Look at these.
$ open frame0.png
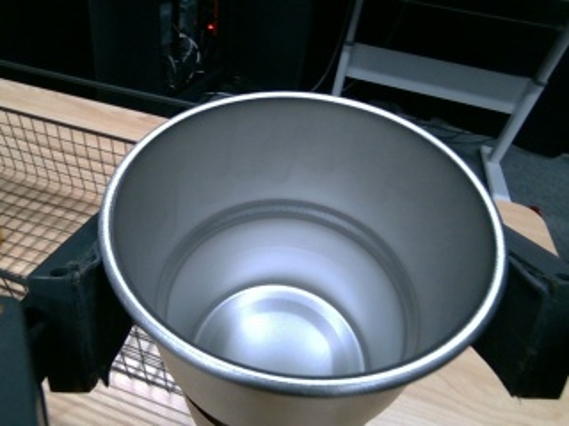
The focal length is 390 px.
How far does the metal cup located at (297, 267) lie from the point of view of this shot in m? 0.126 m
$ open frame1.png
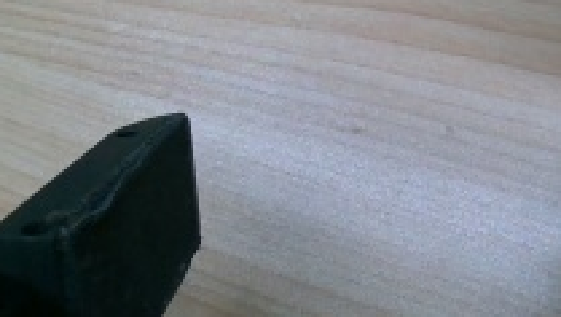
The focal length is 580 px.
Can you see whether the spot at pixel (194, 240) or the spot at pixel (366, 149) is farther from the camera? the spot at pixel (366, 149)
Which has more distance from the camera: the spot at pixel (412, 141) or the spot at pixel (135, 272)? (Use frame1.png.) the spot at pixel (412, 141)
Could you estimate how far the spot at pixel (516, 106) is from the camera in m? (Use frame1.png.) 0.124 m
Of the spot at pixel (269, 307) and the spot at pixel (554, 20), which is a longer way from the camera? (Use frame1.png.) the spot at pixel (554, 20)
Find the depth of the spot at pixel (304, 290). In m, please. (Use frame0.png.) 0.129 m
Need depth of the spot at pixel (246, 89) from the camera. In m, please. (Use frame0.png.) 2.032 m
